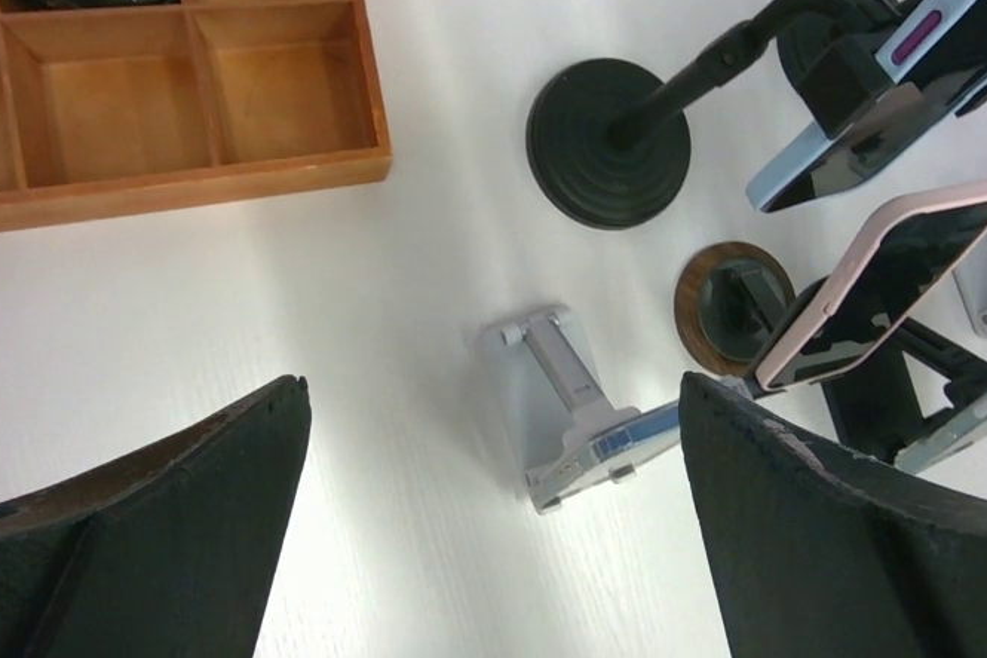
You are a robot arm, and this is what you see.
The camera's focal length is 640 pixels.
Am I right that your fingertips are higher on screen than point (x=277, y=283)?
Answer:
No.
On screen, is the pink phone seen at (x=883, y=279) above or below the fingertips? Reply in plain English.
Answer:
The pink phone seen at (x=883, y=279) appears above the fingertips in the photo.
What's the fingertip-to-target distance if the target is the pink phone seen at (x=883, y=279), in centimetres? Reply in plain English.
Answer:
The distance separating the pink phone seen at (x=883, y=279) from the fingertips is 25.5cm.
